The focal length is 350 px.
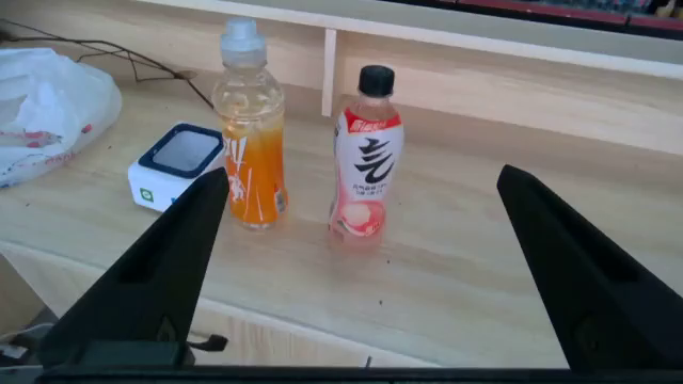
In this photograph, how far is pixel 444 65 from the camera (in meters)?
0.64

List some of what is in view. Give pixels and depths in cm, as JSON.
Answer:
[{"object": "pink drink bottle", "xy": [366, 155], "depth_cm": 32.5}, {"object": "orange drink bottle", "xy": [251, 127], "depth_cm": 33.9}, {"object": "white barcode scanner", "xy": [176, 163], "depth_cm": 43.3}, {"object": "white plastic shopping bag", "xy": [49, 107], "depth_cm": 48.3}]

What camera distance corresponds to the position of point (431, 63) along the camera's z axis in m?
0.64

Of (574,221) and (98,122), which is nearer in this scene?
(574,221)

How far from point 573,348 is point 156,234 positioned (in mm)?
107

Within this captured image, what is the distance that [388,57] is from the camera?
655 millimetres

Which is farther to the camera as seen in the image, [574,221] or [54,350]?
[574,221]

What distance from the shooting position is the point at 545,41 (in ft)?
1.54

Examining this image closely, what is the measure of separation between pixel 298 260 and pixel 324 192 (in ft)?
0.42

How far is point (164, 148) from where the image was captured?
0.45 metres

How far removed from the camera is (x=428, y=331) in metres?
0.36

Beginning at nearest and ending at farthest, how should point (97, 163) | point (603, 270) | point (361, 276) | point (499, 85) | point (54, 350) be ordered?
point (54, 350), point (603, 270), point (361, 276), point (97, 163), point (499, 85)

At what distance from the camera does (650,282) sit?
0.247 ft

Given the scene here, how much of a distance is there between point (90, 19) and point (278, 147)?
69.8 cm

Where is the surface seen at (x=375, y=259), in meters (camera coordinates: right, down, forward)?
(0.043, 0.082, 0.421)

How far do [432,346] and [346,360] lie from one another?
8.8cm

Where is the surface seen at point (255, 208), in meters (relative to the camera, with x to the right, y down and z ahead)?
(-0.096, 0.019, 0.401)

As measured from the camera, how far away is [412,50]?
638mm
